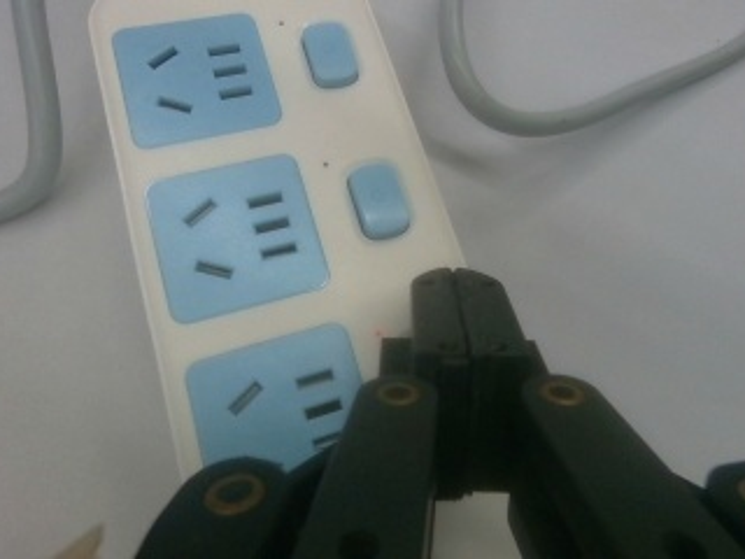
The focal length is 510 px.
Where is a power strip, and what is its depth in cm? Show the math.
Location: (289, 217)
Endpoints: (132, 247), (433, 183)
Apparent size = sqrt((433 - 132)^2 + (247 - 183)^2) = 308 px
True size: about 6.8 cm
Distance = focal length * true size / apparent size = 510 * 6.8 / 308 = 11.3 cm
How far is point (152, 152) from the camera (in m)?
0.113
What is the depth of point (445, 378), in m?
0.075
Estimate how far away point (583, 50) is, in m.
0.178
